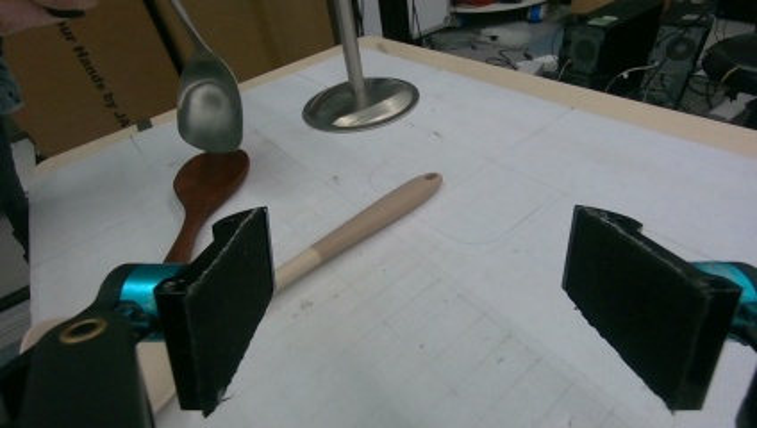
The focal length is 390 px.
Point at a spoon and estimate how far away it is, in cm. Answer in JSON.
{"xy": [209, 109], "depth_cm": 31.3}
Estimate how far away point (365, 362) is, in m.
0.224
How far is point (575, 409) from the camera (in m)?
0.189
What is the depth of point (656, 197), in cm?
29.0
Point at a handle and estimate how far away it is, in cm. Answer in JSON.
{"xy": [406, 198], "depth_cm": 31.0}
